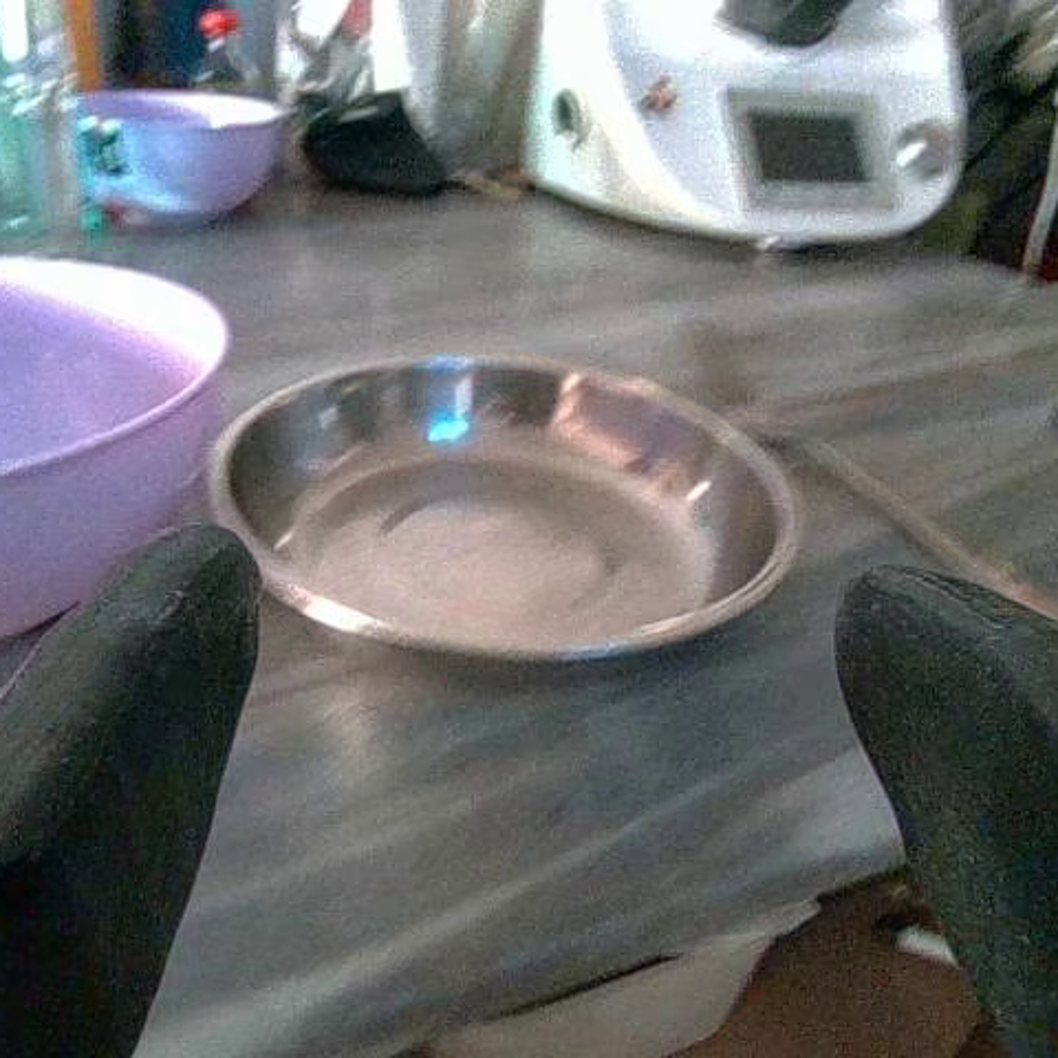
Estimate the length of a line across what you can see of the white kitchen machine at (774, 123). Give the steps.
True size ≈ 31.2 cm
Opposite edges: (527, 123), (962, 123)
Size in pixels = 962 - 527 = 435 px
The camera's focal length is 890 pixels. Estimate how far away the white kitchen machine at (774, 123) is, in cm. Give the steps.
Distance = focal length · true size / size in pixels = 890 · 31.2 / 435 = 63.8 cm
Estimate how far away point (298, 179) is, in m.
0.676
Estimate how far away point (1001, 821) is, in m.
0.071
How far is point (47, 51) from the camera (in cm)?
35.5
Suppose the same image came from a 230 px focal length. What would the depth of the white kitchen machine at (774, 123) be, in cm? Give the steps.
Distance = focal length · true size / size in pixels = 230 · 31.2 / 435 = 16.5 cm
